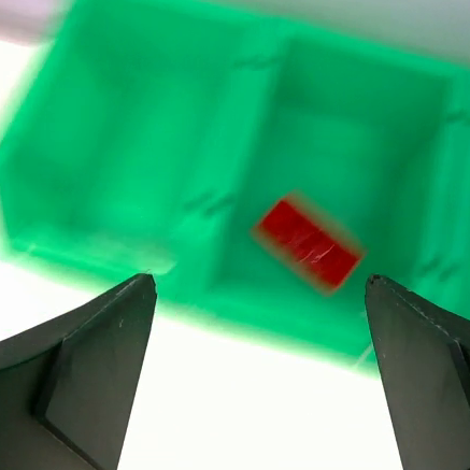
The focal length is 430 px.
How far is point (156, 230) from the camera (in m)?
0.29
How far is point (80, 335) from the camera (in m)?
0.09
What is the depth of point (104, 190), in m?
0.29
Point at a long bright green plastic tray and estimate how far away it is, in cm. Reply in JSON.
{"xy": [173, 113], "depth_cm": 31.1}
